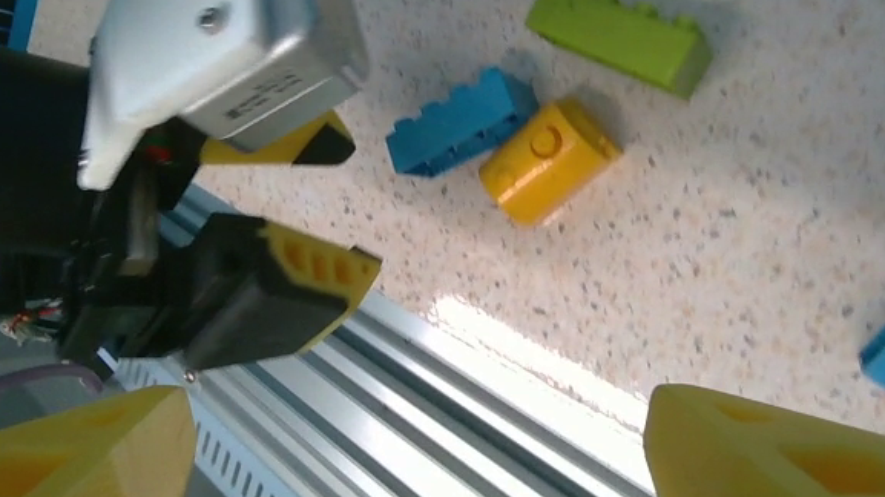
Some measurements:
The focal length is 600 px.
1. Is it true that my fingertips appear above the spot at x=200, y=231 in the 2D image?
No.
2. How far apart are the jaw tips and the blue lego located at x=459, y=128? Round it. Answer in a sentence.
The gap from the gripper tips to the blue lego located at x=459, y=128 is around 17 centimetres.
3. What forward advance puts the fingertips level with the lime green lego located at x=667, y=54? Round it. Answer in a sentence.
The approach-axis offset between the TCP and the lime green lego located at x=667, y=54 is 14 centimetres.
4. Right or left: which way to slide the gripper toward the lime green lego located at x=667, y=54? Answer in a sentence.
To bring the tool in line with the lime green lego located at x=667, y=54, nudge it right.
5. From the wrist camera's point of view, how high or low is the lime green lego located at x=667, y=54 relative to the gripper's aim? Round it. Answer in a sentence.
Viewed through the wrist-mounted camera, the lime green lego located at x=667, y=54 is displaced vertically from the gripper's boresight by 2 centimetres up.
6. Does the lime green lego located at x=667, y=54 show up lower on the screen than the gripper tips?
No.
